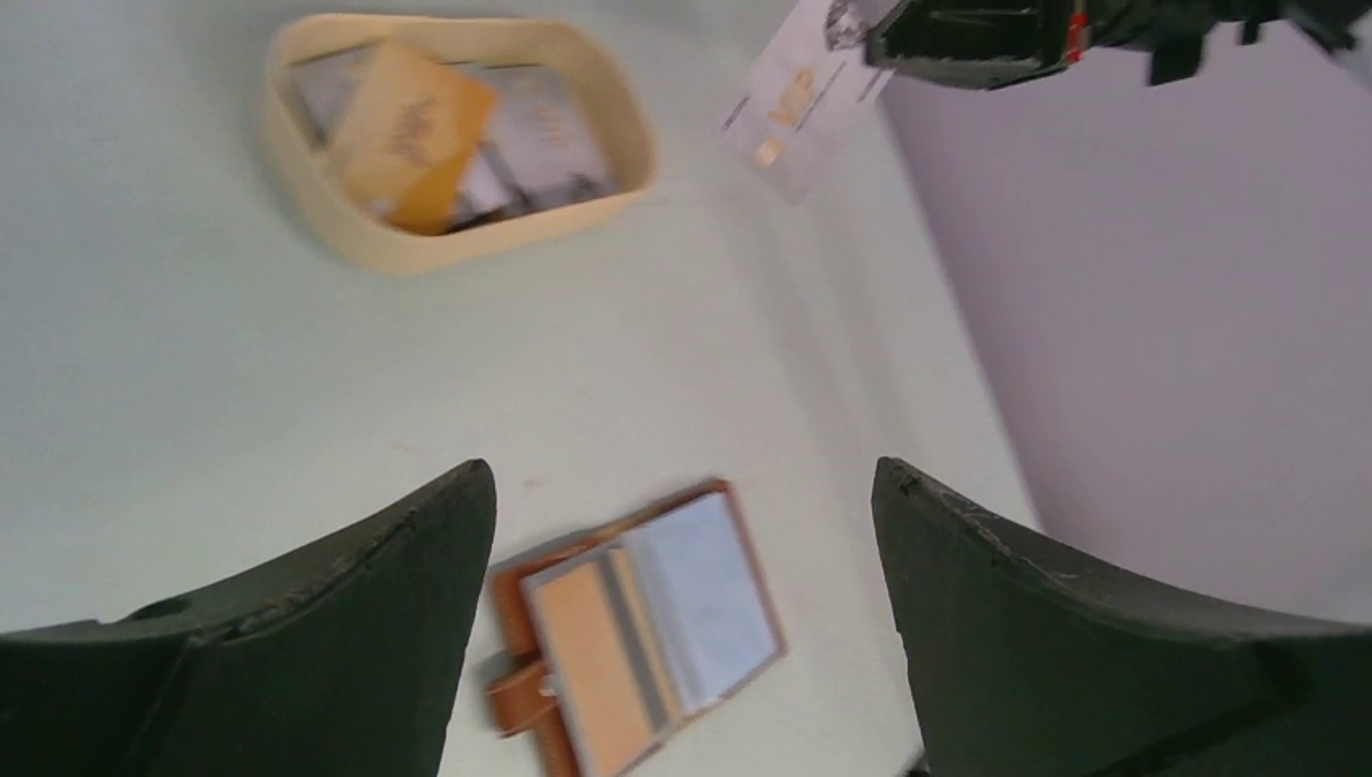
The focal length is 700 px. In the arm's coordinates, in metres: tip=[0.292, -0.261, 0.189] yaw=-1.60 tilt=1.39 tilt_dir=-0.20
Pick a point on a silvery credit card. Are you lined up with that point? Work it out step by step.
Silvery credit card: pixel (813, 80)
Spot straight below the gripper: (379, 584)
Gap right in the image ≈ 0.089 m
Gap up in the image ≈ 0.203 m
Image right, in the arm's axes = (cos(yaw), sin(yaw)) = (cos(-1.60), sin(-1.60)) = (-0.029, -1.000)
Image up, in the arm's axes = (-sin(yaw), cos(yaw)) = (1.000, -0.029)
Move = gap right × image right + gap up × image up = 0.089 × (-0.029, -1.000) + 0.203 × (1.000, -0.029) = (0.200, -0.095) m
Target = tip + move = (0.292, -0.261) + (0.200, -0.095) = (0.492, -0.356) m
Length of the move = √(0.200² + (-0.095)²) = 0.221 m
Lined up (within 0.02 m)? 0.221 ≥ 0.02, so no
